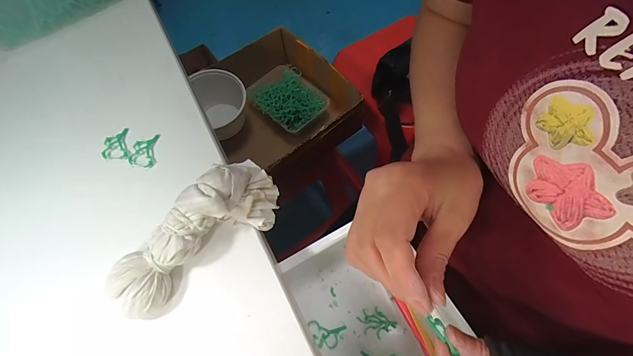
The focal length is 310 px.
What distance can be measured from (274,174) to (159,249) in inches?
11.82

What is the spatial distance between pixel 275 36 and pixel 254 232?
0.54 meters

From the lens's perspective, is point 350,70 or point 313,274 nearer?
point 313,274

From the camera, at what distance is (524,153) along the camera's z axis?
194 mm

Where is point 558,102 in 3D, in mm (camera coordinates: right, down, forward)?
(129, -41, 168)

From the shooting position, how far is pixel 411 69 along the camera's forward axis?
0.32m

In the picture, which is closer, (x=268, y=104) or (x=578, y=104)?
(x=578, y=104)

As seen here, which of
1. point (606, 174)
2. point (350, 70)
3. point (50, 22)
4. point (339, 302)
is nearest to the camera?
point (606, 174)

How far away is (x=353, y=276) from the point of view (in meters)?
0.35

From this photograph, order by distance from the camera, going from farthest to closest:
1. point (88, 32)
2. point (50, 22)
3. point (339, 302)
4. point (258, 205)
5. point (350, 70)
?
point (350, 70)
point (88, 32)
point (50, 22)
point (339, 302)
point (258, 205)

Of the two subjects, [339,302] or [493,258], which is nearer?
[493,258]

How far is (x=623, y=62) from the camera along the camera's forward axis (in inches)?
5.68

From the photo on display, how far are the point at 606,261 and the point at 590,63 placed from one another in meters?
0.11

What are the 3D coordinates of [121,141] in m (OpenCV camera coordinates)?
(-0.214, -0.041, 0.345)

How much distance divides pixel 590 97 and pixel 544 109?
0.02 metres

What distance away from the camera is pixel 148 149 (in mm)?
336

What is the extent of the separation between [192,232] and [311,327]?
0.565 ft

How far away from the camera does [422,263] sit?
0.603ft

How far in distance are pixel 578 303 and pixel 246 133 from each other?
59.0 centimetres

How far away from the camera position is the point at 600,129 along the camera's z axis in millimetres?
156

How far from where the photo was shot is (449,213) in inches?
7.65

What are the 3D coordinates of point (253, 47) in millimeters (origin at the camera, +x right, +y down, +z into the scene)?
(-137, -282, 679)

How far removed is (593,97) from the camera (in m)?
0.16
